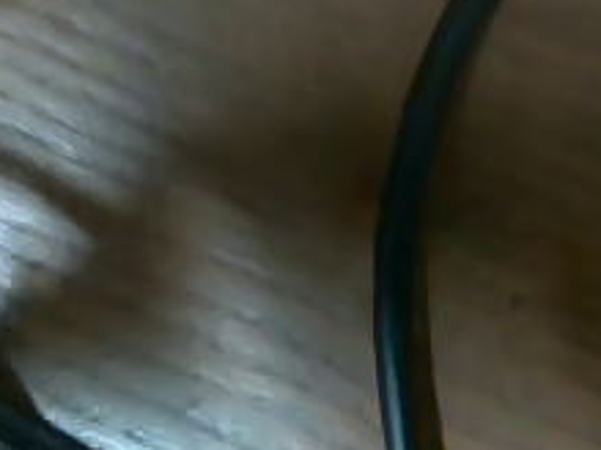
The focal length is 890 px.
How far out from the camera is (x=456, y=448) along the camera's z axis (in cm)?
12.0

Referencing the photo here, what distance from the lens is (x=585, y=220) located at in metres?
0.12

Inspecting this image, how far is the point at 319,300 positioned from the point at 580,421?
37 mm

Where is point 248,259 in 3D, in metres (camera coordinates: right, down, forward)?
(-0.007, 0.005, 0.117)

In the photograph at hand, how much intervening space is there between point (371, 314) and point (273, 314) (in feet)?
0.04

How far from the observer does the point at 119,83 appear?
0.11m

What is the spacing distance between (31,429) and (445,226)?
0.201 feet

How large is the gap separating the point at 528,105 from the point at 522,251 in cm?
1.8

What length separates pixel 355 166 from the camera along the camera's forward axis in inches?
4.53

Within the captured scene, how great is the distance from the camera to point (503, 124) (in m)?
0.11

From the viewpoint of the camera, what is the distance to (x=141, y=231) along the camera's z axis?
11.7cm

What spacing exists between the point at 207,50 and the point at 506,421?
0.202 ft

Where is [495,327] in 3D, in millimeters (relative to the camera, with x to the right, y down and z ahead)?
(24, 13, 118)

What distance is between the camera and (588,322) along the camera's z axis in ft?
0.39

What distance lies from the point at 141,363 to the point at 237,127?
3.5 centimetres

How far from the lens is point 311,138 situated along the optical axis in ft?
0.38

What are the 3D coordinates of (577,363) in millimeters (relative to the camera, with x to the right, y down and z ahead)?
(35, 18, 118)

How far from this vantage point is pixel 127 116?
115 millimetres
